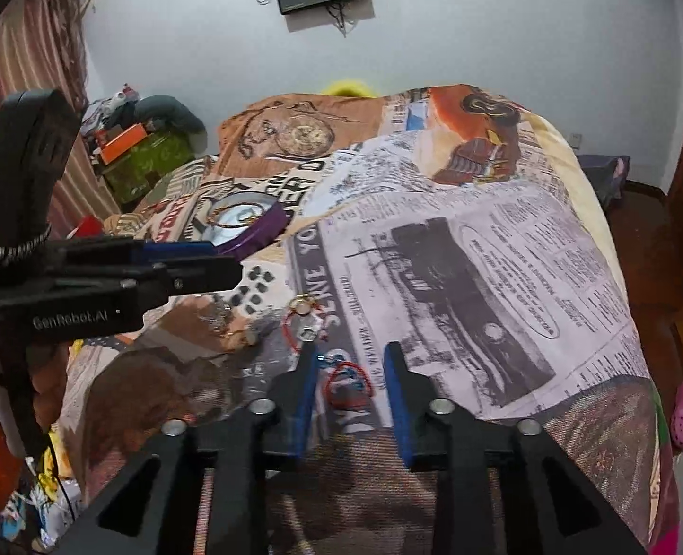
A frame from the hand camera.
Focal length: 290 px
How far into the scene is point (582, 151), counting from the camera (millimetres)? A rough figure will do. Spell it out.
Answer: one thousand eighty-one millimetres
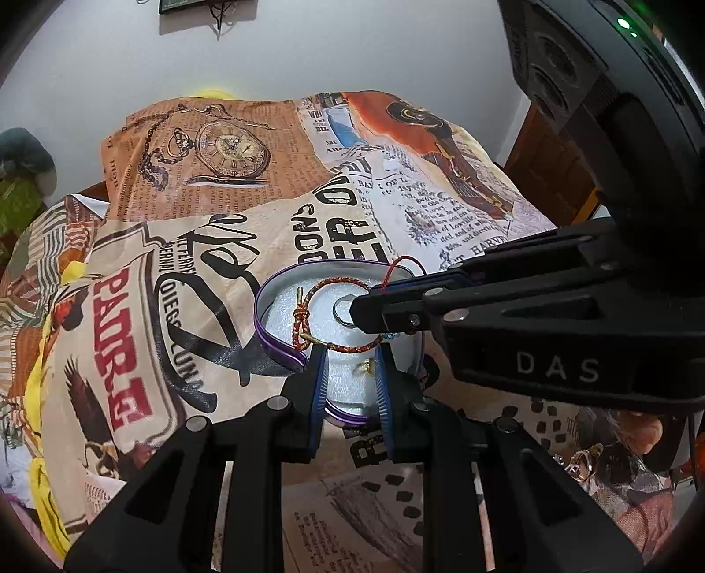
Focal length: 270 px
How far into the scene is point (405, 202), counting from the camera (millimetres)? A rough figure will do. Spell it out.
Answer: two hundred seventy-three millimetres
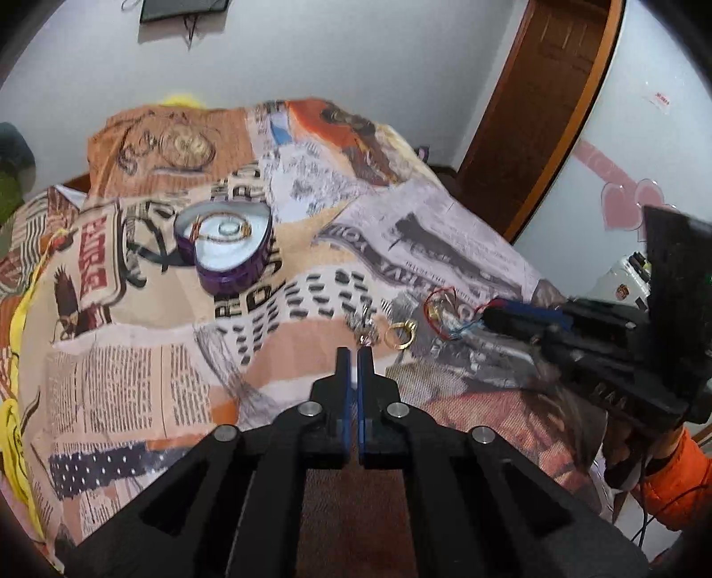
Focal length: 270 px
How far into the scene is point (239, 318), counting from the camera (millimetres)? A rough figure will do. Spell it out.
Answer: two hundred six millimetres
